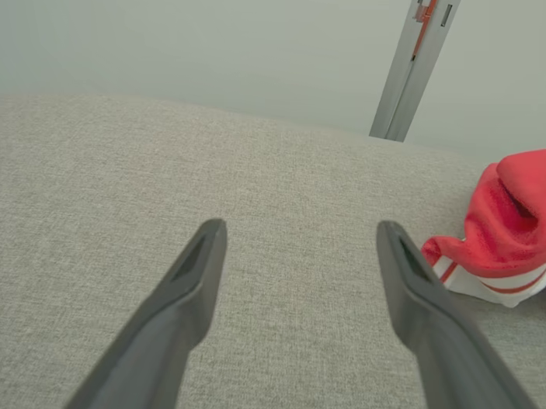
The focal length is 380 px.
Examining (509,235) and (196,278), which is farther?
(509,235)

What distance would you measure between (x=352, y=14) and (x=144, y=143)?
1.561 ft

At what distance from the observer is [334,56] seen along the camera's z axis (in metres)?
0.681

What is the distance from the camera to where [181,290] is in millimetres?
79

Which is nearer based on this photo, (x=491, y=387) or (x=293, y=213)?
(x=491, y=387)

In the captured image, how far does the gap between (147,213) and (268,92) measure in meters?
0.519

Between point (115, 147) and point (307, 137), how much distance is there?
19.3 cm

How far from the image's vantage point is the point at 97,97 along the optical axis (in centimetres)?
42.5

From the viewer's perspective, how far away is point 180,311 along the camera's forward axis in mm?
76

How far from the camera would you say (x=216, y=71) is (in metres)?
0.714

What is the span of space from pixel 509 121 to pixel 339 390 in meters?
0.741

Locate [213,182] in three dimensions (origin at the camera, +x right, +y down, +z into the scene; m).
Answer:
(-0.047, -0.017, 0.303)

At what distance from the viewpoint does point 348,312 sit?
0.219m

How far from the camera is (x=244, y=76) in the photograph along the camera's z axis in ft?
2.344

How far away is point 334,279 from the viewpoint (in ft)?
0.777

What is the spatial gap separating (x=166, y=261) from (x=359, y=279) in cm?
12.1

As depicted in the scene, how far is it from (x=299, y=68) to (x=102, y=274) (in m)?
0.581

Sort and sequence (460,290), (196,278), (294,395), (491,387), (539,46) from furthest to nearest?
1. (539,46)
2. (460,290)
3. (294,395)
4. (196,278)
5. (491,387)

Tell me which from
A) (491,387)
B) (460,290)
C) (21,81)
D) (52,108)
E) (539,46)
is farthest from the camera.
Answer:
(21,81)

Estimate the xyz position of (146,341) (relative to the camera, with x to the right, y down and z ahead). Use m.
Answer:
(-0.023, 0.025, 0.069)

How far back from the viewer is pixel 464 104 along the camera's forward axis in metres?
0.711

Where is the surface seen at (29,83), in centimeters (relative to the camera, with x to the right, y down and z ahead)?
(-47.8, -23.9, 75.3)

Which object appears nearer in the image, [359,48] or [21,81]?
[359,48]
